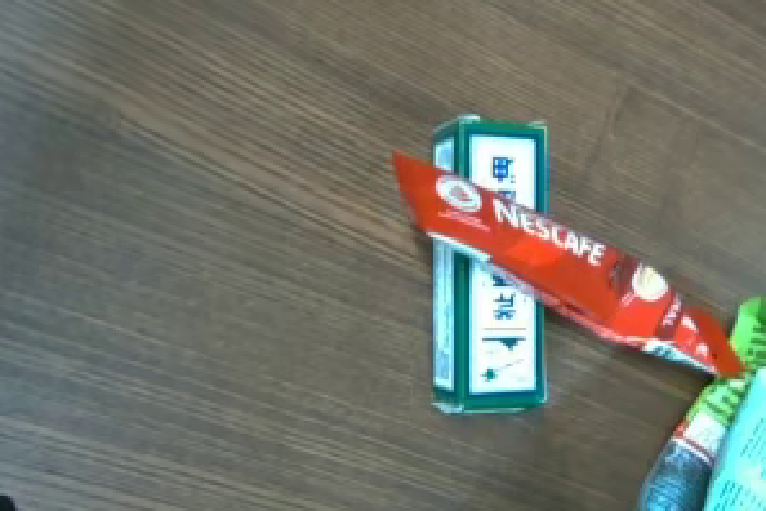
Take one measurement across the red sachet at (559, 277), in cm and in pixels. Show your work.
Physical span ≈ 2.5 cm
Edge pixels: (547, 303), (581, 236)
Apparent span = sqrt((581 - 547)^2 + (303 - 236)^2) = 75 px
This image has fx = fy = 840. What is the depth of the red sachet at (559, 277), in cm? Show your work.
Depth = focal length * physical span / apparent span = 840 * 2.5 / 75 = 28.0 cm
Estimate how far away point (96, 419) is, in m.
0.259
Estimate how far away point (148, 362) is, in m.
0.265
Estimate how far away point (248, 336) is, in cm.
27.5
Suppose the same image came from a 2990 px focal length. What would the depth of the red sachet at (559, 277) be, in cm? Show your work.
Depth = focal length * physical span / apparent span = 2990 * 2.5 / 75 = 99.7 cm
